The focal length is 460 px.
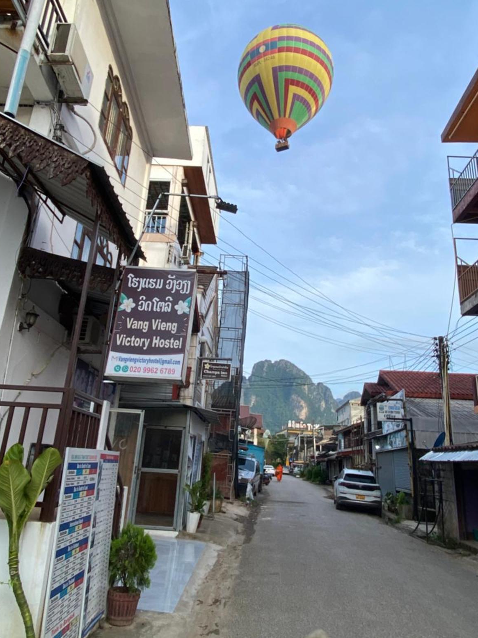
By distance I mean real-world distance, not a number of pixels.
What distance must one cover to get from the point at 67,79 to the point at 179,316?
3.74 metres

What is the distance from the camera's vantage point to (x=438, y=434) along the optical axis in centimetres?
2052

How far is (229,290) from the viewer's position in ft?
78.2

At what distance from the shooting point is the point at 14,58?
19.8 feet

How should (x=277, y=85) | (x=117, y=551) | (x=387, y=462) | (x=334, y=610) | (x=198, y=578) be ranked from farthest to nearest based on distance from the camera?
(x=387, y=462) > (x=277, y=85) > (x=198, y=578) > (x=334, y=610) > (x=117, y=551)

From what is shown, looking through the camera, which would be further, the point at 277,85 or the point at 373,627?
the point at 277,85

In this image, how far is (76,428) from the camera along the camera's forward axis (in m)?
4.45

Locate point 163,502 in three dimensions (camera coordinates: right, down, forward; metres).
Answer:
(-1.93, 4.67, 11.88)

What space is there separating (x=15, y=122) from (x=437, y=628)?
23.8 ft

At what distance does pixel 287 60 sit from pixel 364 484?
15.4m

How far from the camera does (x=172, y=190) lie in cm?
1374

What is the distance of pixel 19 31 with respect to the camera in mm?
5865

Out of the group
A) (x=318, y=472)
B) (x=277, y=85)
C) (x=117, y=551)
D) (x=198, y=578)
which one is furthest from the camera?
(x=318, y=472)

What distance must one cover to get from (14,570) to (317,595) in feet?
16.0

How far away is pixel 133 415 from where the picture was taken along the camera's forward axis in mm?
11473

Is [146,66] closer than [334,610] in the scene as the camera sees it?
No

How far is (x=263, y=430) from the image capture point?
75.4 m

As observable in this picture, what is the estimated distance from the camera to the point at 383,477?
23690mm

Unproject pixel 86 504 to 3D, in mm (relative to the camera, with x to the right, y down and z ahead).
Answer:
(-1412, 1717, 4314)

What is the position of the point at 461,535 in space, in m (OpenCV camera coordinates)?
(6.16, 5.99, 12.82)

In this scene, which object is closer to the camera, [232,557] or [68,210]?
[68,210]

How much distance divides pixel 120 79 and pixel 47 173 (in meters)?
5.75

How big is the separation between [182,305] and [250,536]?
8.36m
